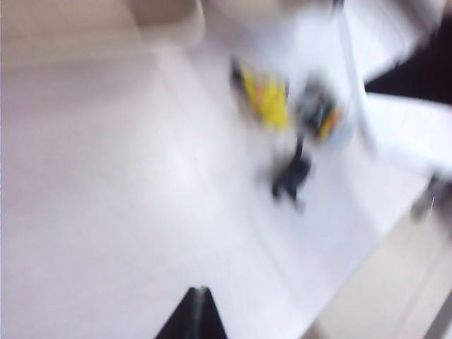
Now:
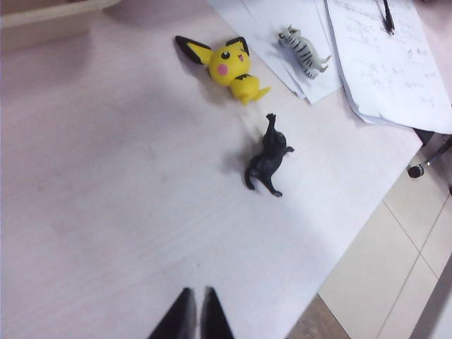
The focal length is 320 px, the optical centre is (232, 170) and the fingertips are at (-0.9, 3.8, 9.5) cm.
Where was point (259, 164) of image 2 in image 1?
[287, 176]
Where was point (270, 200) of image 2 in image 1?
[293, 211]
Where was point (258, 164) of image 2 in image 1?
[286, 176]
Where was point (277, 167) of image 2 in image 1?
[302, 182]
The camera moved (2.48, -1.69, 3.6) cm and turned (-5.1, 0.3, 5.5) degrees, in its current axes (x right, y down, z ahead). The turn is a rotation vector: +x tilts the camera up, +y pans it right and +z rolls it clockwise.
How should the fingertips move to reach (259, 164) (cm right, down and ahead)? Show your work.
Match in image 1: (287, 176)
Lens distortion: small
Corrected for the turn = (287, 176) rotated by (5.1, -0.3, -5.5) degrees = (284, 142)
Shift in x = 284 - 259 = 25 px
Pixels from centre = 284 - 232 = 52 px
Depth = (focal length · move right - pixels from centre · move ahead) / shift = (320 · 2.48 - 52 · 3.6) / 25 = (793.6 - 187.2) / 25 = 606.4 / 25 = 24.3 cm
Right of the camera = (x - centre x) · depth / focal length = (259 - 232) · 24.3 / 320 = 2.1 cm
Down from the camera = (y - centre y) · depth / focal length = (164 - 170) · 24.3 / 320 = -0.5 cm
From the fingertips = (right, down, depth) - fingertips = (2.1, -0.5, 24.3) - (-0.9, 3.8, 9.5) = (3.0, -4.3, 14.8) cm
Between the fingers? no
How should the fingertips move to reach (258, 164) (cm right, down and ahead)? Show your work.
Match in image 1: (286, 176)
Lens distortion: small
Corrected for the turn = (286, 176) rotated by (5.1, -0.3, -5.5) degrees = (283, 142)
Shift in x = 283 - 258 = 25 px
Pixels from centre = 283 - 232 = 51 px
Depth = (focal length · move right - pixels from centre · move ahead) / shift = (320 · 2.48 - 51 · 3.6) / 25 = (793.6 - 183.6) / 25 = 610 / 25 = 24.4 cm
Right of the camera = (x - centre x) · depth / focal length = (258 - 232) · 24.4 / 320 = 2.0 cm
Down from the camera = (y - centre y) · depth / focal length = (164 - 170) · 24.4 / 320 = -0.5 cm
From the fingertips = (right, down, depth) - fingertips = (2.0, -0.5, 24.4) - (-0.9, 3.8, 9.5) = (2.9, -4.3, 14.9) cm
Between the fingers? no
